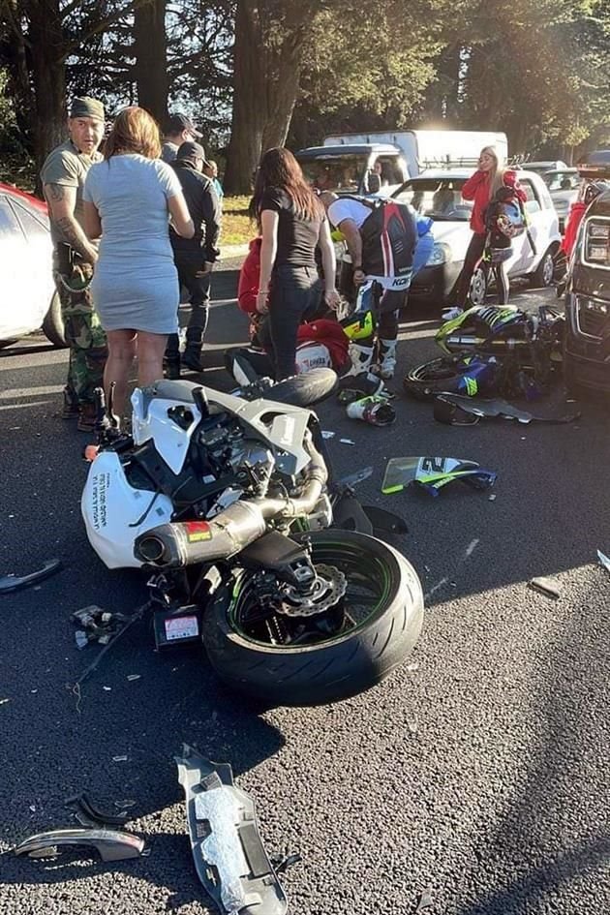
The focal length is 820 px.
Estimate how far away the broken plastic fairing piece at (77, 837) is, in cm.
232.4
